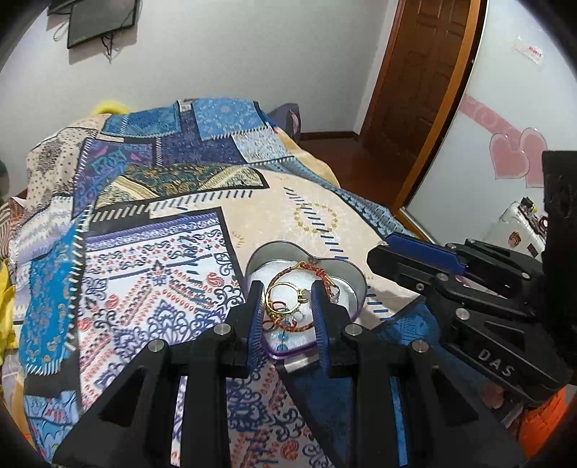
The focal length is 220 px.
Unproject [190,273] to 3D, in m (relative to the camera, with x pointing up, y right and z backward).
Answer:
(-0.039, -0.095, -0.197)

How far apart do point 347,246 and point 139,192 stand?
260 millimetres

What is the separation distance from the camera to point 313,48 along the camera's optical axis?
1163 mm

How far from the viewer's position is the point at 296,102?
1.486 m

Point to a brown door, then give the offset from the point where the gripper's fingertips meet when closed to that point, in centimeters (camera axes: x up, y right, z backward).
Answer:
(426, 68), offset (129.3, 105.3, -96.7)

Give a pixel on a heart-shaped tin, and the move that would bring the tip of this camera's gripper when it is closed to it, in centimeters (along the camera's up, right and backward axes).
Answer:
(346, 277), offset (-0.5, 5.0, -5.6)

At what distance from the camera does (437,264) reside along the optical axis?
0.105 metres

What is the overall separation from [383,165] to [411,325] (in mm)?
1938

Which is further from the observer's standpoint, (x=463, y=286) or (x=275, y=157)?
(x=275, y=157)

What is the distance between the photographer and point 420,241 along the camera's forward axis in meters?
0.128

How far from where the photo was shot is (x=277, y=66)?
1.180 meters

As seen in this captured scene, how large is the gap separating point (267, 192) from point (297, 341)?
0.205 m

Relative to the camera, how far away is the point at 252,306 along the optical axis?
0.096 metres

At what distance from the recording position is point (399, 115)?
1.509 m

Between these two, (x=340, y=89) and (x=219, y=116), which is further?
(x=340, y=89)

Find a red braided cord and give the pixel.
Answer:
[309,268]

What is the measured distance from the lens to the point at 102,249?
0.577ft

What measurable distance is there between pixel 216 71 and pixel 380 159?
1.551 meters

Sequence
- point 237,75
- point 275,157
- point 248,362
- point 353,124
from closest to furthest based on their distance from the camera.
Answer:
point 248,362 < point 275,157 < point 237,75 < point 353,124

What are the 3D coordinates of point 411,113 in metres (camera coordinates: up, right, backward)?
(0.962, 0.988, -1.402)
